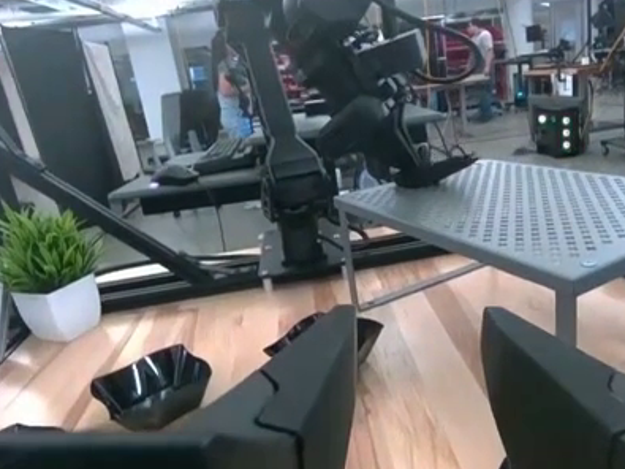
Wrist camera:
### Give me the side offset to the black plate near (x=151, y=392), measured from the fingertips.
214 millimetres left

### How far ahead along the tool axis is the black plate near (x=151, y=392) from the TCP?
290 millimetres

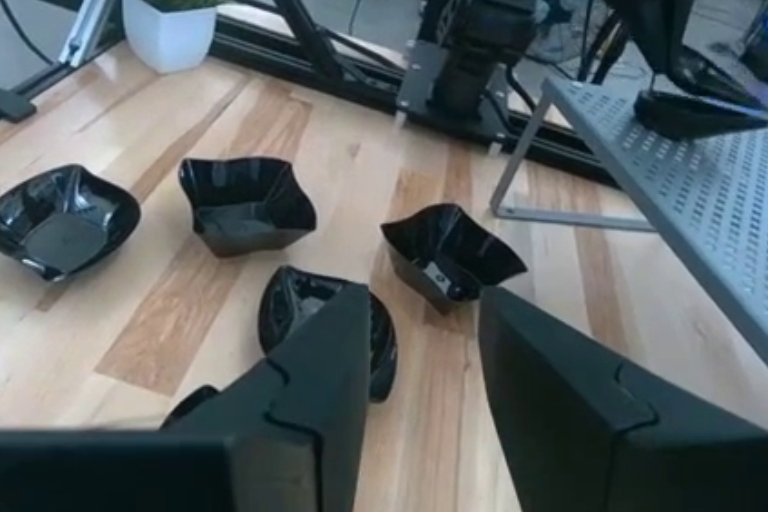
### Give me the side offset to the glossy black mini plate near (x=451, y=258), measured from the fingertips.
52 millimetres right

### How far ahead along the tool axis is the glossy black mini plate near (x=451, y=258) from the TCP?
320 millimetres

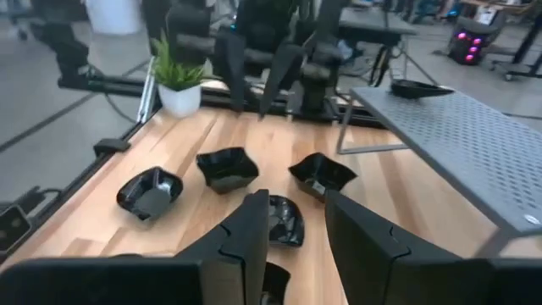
### Give me the side offset to the black plate near (x=229, y=169), measured from the fingertips.
85 millimetres left

### How far ahead along the tool axis is the black plate near (x=229, y=169) from the TCP?
338 millimetres

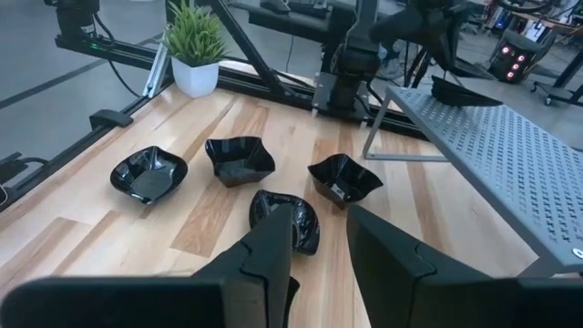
### Give me the side offset to the glossy black mini plate near (x=344, y=181), measured from the fingertips.
70 millimetres right

### How far ahead along the tool axis is the glossy black mini plate near (x=344, y=181) from the TCP?
321 millimetres

